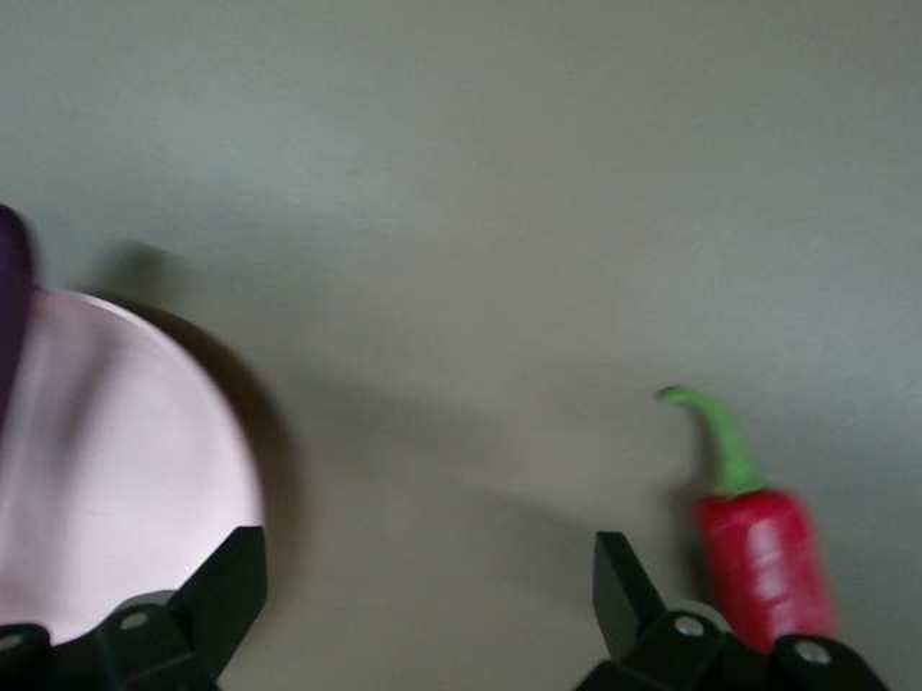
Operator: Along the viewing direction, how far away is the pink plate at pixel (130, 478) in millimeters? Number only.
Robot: 271
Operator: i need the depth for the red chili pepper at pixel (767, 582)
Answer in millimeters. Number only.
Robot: 212
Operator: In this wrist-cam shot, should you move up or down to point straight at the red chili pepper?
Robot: down
